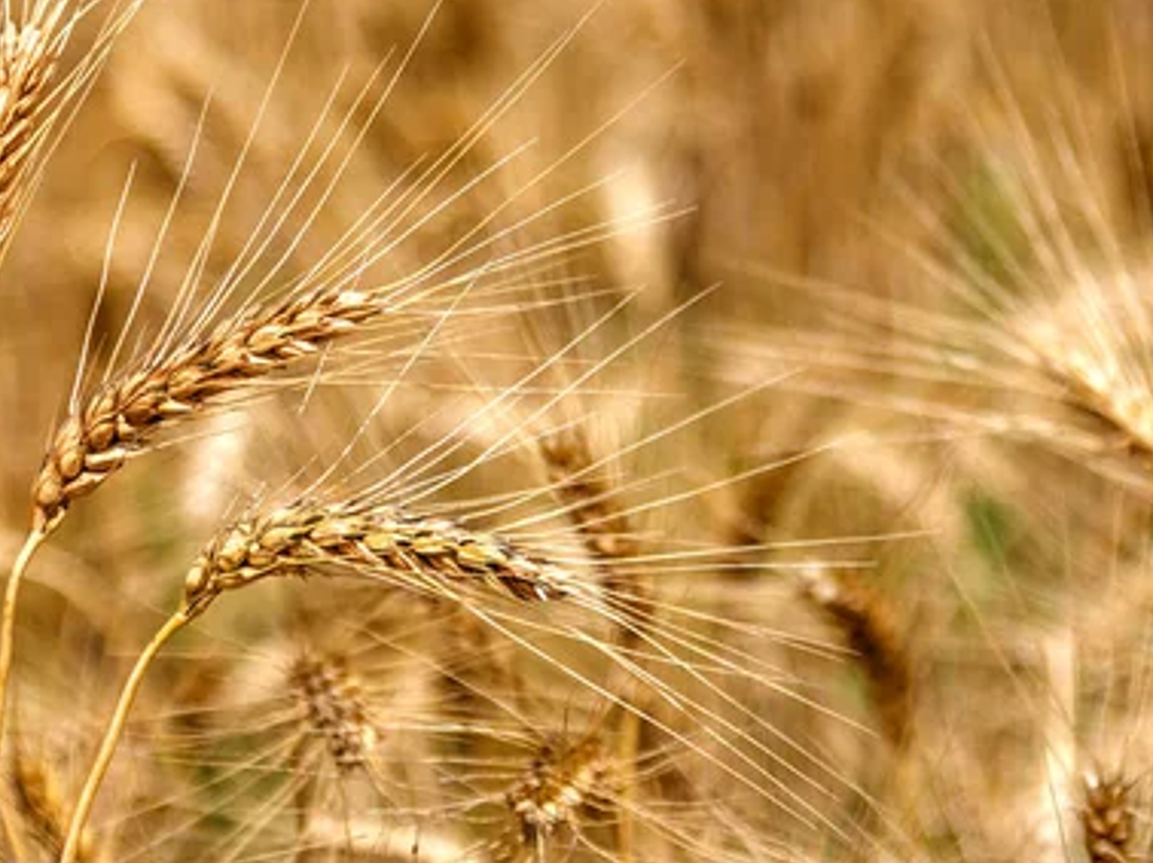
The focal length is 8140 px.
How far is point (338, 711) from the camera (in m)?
1.989
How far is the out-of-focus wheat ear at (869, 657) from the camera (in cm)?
211.6
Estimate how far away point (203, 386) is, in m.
1.900
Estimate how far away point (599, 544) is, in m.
2.034
